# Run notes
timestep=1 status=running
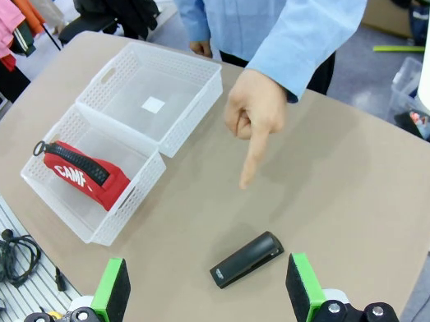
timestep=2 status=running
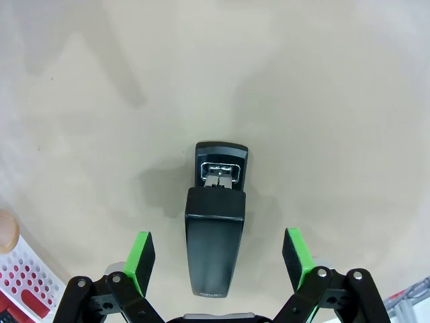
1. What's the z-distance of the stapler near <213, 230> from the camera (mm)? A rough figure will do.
Approximately 111 mm
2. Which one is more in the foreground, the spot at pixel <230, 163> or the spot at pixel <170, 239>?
The spot at pixel <230, 163>
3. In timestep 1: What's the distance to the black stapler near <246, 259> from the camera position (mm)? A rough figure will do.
Approximately 419 mm
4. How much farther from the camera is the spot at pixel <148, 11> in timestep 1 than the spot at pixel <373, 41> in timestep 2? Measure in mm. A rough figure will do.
2090 mm
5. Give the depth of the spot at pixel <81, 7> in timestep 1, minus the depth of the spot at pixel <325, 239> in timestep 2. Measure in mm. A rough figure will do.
1918 mm
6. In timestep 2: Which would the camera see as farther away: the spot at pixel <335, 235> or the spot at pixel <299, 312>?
The spot at pixel <335, 235>
